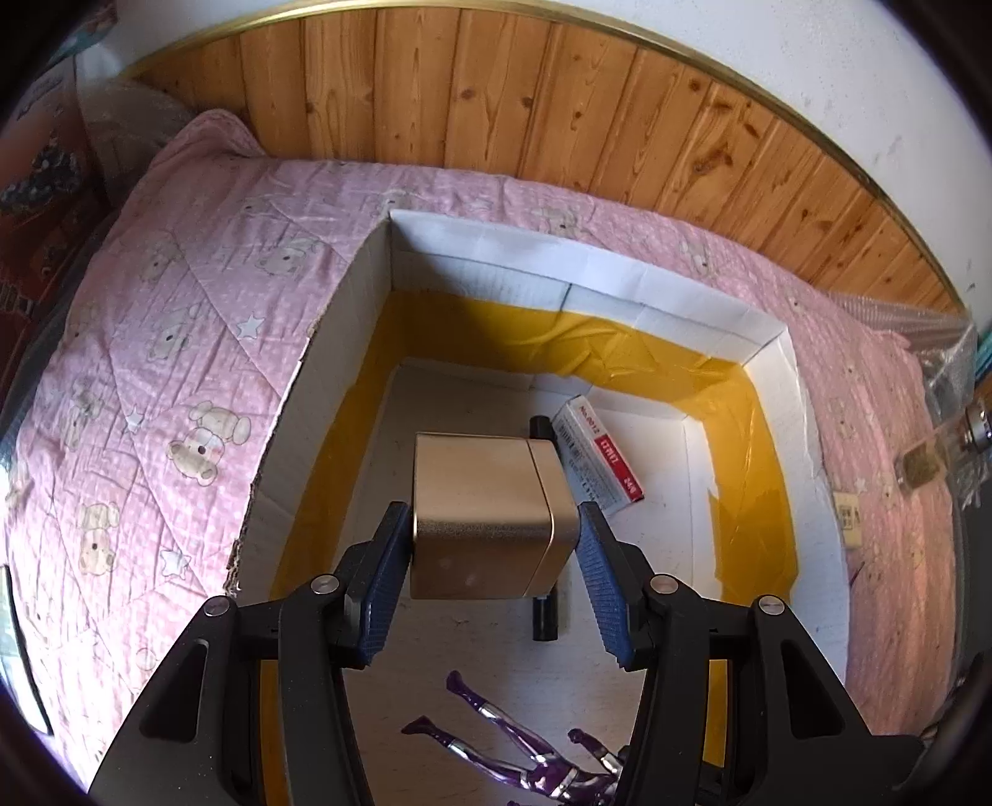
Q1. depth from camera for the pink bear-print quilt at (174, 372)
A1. ~22.5 cm

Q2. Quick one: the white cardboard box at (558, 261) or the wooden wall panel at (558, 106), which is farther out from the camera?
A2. the wooden wall panel

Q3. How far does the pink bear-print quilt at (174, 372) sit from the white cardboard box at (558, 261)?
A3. ~29.0 cm

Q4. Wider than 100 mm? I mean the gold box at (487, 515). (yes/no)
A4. no

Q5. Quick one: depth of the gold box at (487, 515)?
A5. ~10.8 cm

